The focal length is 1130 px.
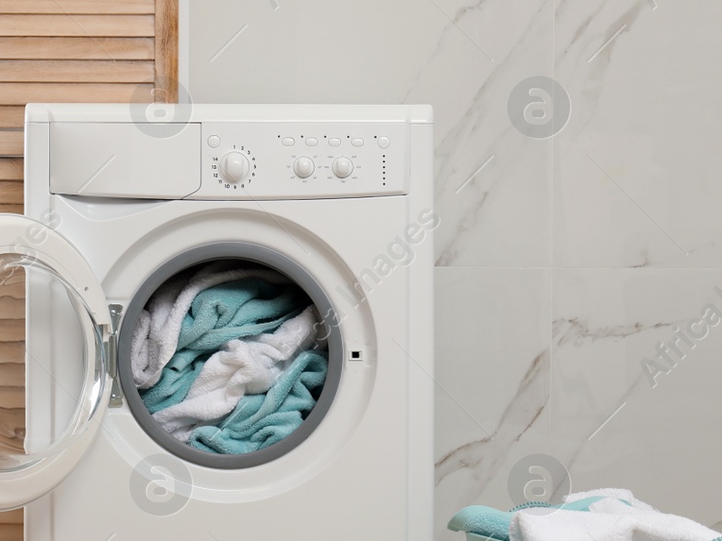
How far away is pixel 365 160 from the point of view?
1897 millimetres

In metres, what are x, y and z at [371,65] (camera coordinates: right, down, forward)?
(0.02, -0.40, 2.22)

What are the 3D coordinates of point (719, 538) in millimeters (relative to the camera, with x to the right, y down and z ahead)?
(502, 376, 1582)

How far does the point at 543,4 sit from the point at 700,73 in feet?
1.10

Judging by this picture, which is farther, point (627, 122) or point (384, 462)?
point (627, 122)

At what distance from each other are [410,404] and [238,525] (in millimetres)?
345

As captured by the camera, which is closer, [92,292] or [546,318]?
[92,292]

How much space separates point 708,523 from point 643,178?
27.1 inches

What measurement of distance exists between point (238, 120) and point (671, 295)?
930 mm

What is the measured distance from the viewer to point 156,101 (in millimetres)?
2178

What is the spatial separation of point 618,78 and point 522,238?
1.20ft

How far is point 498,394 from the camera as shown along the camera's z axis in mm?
2212

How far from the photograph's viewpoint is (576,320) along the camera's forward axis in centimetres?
222

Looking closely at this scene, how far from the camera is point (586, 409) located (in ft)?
7.28

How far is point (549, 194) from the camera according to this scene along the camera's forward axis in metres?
2.23

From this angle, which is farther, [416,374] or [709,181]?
[709,181]

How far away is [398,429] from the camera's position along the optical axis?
6.16 ft

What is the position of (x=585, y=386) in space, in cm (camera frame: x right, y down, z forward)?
(44, 23, 222)

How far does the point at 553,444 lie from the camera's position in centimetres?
221

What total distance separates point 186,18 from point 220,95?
16 cm

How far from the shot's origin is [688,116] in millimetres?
2238
